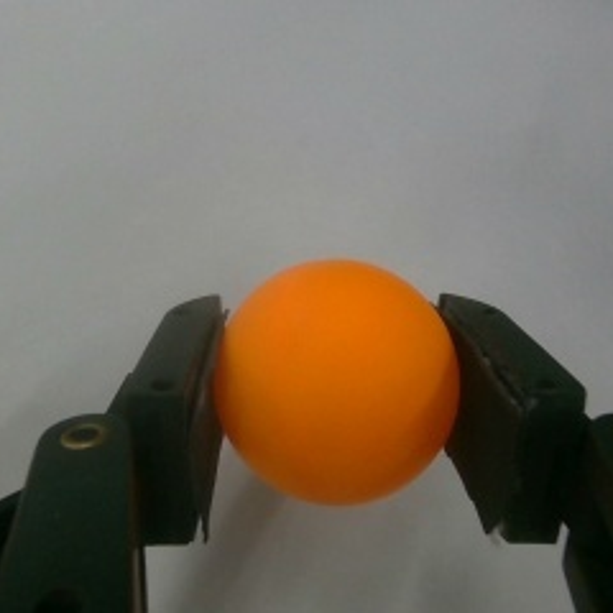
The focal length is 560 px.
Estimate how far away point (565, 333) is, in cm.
16.7
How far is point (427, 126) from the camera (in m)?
0.21
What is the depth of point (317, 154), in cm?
19.8
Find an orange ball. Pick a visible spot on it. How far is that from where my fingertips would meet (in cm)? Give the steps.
Where the fingertips would meet: at (323, 343), depth ≈ 11.4 cm
Orange ball: at (338, 374), depth ≈ 6.9 cm
Ahead = object depth − fingertip depth = 6.9 − 11.4 = -4.5 cm
Right of the fingertips ≈ -0.2 cm
Down from the fingertips ≈ 0.1 cm
Straight-line distance = √(ahead² + right² + down²) = √((-4.5)² + (-0.2)² + 0.1²) = 4.5 cm
